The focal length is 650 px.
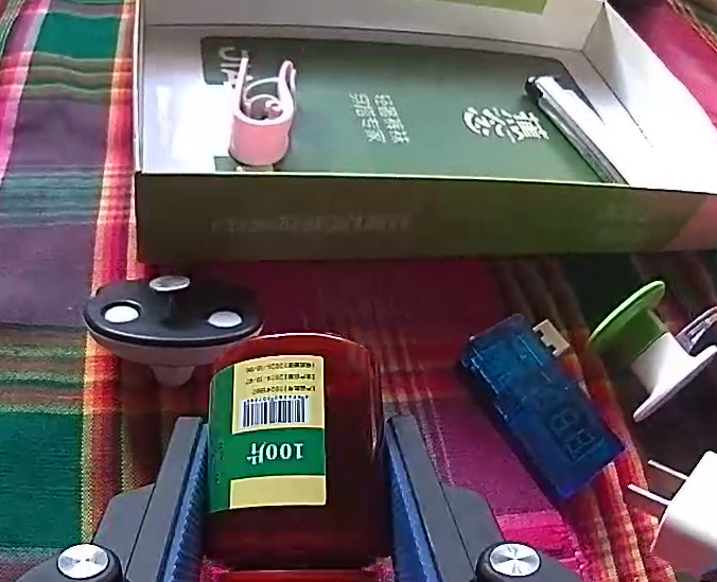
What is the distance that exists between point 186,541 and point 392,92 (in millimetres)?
223

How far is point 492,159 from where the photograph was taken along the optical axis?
0.842ft

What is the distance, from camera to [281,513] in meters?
0.095

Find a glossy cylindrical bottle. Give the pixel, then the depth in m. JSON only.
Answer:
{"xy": [295, 455], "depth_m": 0.099}

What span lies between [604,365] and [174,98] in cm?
18.6

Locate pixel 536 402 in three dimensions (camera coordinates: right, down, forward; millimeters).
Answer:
(50, 31, 175)

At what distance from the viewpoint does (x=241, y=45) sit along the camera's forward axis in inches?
10.68

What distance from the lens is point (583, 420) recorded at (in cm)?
17.5

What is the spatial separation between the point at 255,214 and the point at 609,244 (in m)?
0.136

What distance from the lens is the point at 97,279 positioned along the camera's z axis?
7.23 inches

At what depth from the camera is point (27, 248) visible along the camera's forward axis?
18.5 cm

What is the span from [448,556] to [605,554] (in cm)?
10.8

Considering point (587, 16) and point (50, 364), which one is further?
point (587, 16)

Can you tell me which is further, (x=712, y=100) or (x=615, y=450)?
(x=712, y=100)

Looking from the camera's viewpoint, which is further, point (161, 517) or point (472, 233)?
point (472, 233)

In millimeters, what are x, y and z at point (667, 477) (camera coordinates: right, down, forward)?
(98, 58, 183)

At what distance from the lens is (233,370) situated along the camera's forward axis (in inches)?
4.29

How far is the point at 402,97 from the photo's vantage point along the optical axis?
27.0 centimetres
